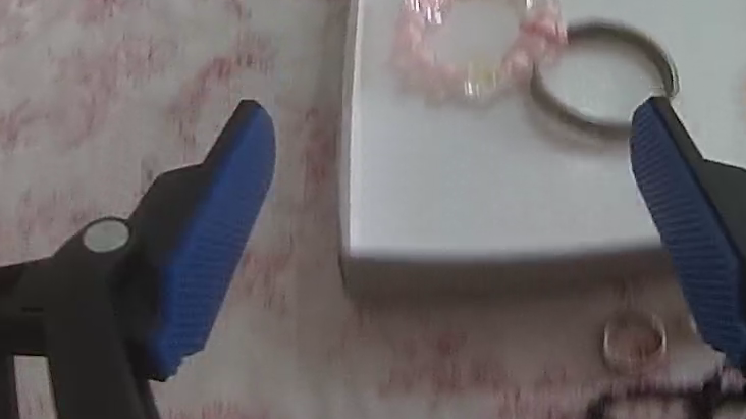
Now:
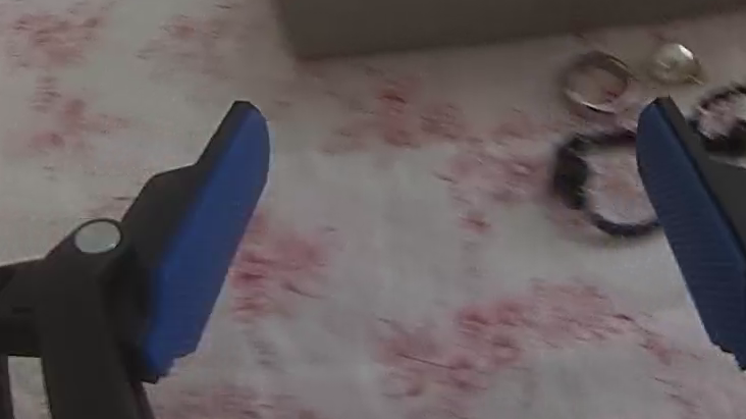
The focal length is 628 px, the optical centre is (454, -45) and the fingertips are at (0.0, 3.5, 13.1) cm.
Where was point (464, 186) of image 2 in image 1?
out of view
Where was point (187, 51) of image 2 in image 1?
[247, 282]
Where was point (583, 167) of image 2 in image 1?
out of view
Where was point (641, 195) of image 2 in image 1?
out of view
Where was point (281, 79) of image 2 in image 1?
[339, 318]
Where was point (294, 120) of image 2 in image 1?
[350, 362]
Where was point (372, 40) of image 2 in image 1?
[426, 294]
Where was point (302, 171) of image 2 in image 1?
[357, 410]
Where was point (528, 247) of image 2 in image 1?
out of view
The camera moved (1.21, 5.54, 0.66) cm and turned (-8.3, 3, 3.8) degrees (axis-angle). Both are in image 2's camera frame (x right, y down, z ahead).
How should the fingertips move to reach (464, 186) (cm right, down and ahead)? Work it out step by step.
In image 1: out of view, so can't triangulate
Depth: about 15.4 cm
Right of the camera: about 0.3 cm
Down from the camera: about 5.9 cm
Offset = (right, down, depth) - fingertips = (0.3, 5.9, 15.4) - (0.0, 3.5, 13.1) = (0.3, 2.4, 2.3) cm
Would the fingertips close on that exact spot? no
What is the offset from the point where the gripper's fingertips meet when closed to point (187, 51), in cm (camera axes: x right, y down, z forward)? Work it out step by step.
In image 1: (247, 282)
Lens distortion: too large to triangulate
Depth: about 18.3 cm
Right of the camera: about -8.4 cm
Down from the camera: about 3.0 cm
Offset = (right, down, depth) - fingertips = (-8.4, 3.0, 18.3) - (0.0, 3.5, 13.1) = (-8.4, -0.5, 5.2) cm
Would the fingertips close on that exact spot? no
